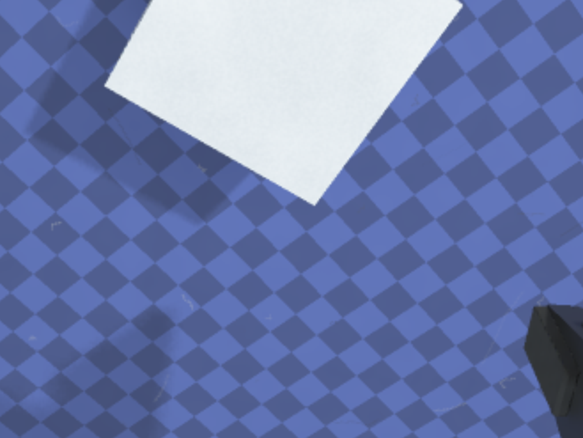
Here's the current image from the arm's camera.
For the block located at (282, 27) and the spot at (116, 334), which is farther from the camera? spot at (116, 334)
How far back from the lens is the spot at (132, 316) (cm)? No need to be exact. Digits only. 25
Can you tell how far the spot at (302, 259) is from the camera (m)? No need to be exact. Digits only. 0.24
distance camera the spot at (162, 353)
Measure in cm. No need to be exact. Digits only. 26
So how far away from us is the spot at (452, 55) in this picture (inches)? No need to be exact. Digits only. 8
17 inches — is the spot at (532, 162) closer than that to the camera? yes
